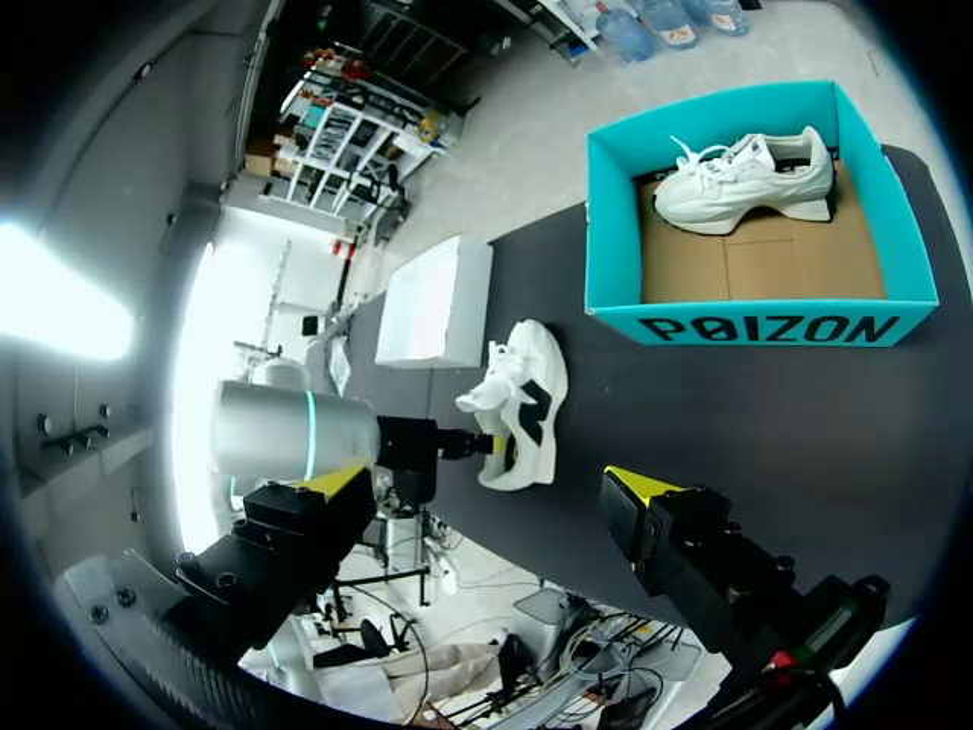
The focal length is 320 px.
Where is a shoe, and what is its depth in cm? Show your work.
Pixel: (514, 403)
Endpoints: (497, 488), (523, 321)
Apparent size = sqrt((523 - 497)^2 + (488 - 321)^2) = 169 px
Actual size ≈ 28.3 cm
Depth = focal length * actual size / apparent size = 320 * 28.3 / 169 = 53.6 cm
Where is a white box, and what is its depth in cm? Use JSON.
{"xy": [434, 315], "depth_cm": 88.9}
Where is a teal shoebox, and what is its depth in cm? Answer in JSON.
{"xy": [630, 148], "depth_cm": 37.4}
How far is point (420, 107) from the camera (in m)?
2.589
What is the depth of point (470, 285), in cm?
69.1
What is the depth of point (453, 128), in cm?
278.6
